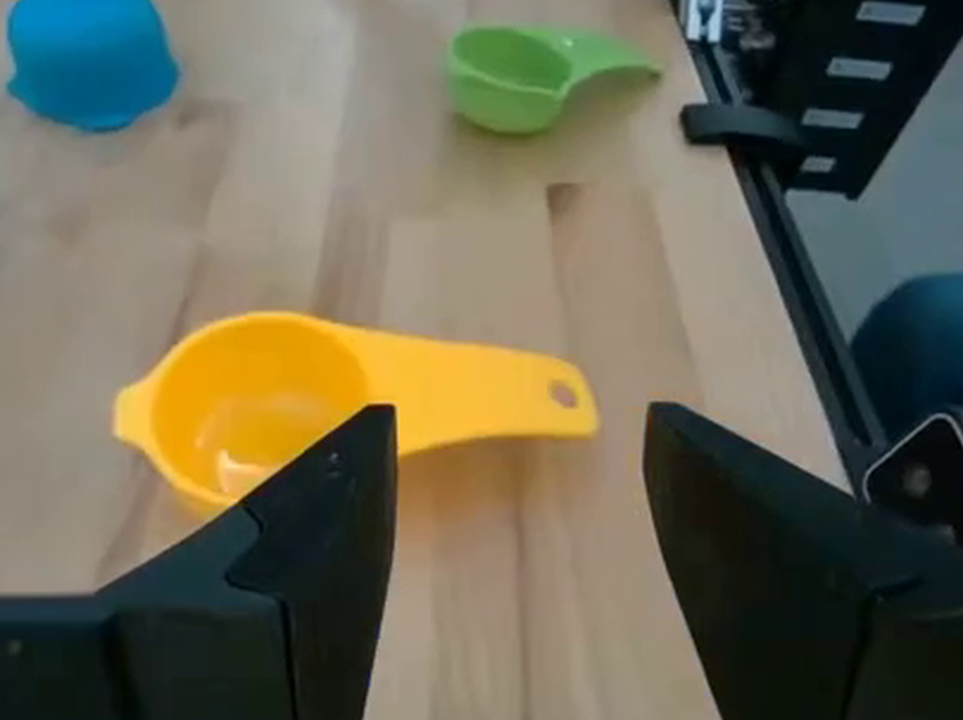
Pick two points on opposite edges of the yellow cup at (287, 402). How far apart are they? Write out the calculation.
Physical span ≈ 11.8 cm
Edges: (121, 438), (523, 352)
Span in the image = √((523 - 121)² + (438 - 352)²) = 411 px
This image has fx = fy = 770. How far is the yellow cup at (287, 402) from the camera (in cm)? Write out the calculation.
Depth = focal length · physical span / span in the image = 770 · 11.8 / 411 = 22.1 cm
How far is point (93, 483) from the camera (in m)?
0.229
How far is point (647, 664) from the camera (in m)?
0.207
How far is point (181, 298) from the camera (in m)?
0.280
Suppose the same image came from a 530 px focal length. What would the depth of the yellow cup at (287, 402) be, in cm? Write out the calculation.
Depth = focal length · physical span / span in the image = 530 · 11.8 / 411 = 15.2 cm
